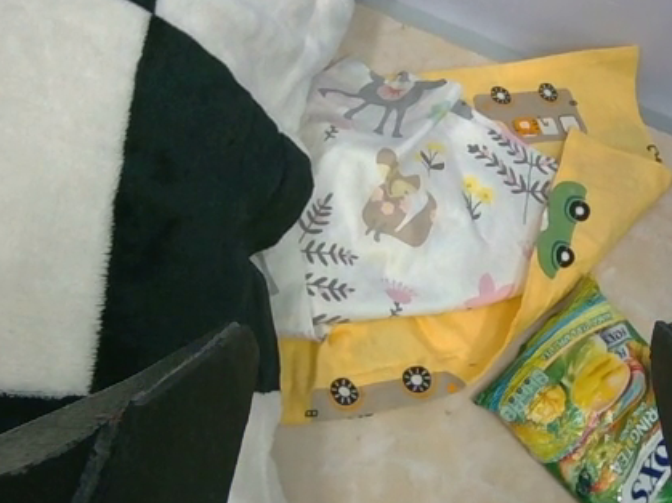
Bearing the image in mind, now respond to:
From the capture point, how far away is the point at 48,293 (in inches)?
9.23

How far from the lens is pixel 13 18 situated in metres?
0.25

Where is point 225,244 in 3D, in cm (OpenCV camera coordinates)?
(-4.4, -0.3, 29.5)

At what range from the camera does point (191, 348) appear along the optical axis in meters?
0.13

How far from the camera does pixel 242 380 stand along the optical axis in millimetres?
147

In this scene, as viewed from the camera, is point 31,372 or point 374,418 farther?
point 374,418

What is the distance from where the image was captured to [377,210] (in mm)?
453

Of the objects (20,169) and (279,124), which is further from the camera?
(279,124)

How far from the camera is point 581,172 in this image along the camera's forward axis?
0.54 m

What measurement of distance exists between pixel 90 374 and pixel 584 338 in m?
0.34

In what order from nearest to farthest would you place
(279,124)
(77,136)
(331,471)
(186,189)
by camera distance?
(77,136) → (186,189) → (279,124) → (331,471)

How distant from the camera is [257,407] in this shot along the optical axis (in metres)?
0.32

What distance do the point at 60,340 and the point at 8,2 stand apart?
115mm

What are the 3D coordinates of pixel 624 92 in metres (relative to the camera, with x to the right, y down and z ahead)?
(0.261, -0.145, 0.594)

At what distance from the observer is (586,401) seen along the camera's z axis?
1.481 feet

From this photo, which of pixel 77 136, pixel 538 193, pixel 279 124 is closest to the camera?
pixel 77 136

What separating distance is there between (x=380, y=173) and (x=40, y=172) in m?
0.25

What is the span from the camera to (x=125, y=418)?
98 mm

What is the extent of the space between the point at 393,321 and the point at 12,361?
274 millimetres

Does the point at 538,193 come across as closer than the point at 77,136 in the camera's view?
No

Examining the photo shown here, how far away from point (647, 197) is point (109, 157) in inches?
17.68

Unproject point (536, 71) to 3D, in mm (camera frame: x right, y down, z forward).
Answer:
(175, -157, 584)

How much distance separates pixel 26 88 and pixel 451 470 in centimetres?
32.8
